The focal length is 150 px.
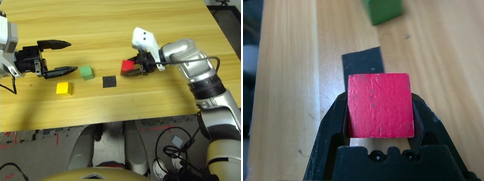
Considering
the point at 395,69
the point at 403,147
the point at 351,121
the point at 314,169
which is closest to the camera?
the point at 314,169

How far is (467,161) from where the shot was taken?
0.414 feet

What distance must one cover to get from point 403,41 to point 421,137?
0.407ft

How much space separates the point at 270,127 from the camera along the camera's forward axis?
0.170 m

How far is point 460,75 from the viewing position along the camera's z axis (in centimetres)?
15.0

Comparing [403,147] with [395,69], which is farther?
[395,69]

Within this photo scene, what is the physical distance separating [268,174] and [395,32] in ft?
0.696

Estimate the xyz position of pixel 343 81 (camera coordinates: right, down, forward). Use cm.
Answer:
(-2.1, -1.0, 17.2)

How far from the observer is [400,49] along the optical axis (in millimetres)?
172

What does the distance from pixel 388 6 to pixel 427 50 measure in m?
0.067

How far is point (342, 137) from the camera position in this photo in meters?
0.082

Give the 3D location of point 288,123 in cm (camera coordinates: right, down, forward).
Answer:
(-8.4, 3.7, 16.8)

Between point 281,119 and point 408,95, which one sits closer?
point 408,95

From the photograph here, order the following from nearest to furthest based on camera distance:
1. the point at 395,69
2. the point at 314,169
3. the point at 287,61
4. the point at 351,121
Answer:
the point at 314,169 < the point at 351,121 < the point at 395,69 < the point at 287,61

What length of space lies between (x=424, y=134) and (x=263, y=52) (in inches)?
8.97

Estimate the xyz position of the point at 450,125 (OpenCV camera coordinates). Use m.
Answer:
(0.083, 0.032, 0.137)

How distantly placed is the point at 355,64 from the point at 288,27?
12.2 cm

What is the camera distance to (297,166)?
5.95 inches

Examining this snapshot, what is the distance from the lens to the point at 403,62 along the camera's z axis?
167 millimetres

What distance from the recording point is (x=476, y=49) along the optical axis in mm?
155

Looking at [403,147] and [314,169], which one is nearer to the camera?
[314,169]

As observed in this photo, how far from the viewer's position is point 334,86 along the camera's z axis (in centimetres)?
17.3

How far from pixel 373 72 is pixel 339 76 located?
0.041 meters
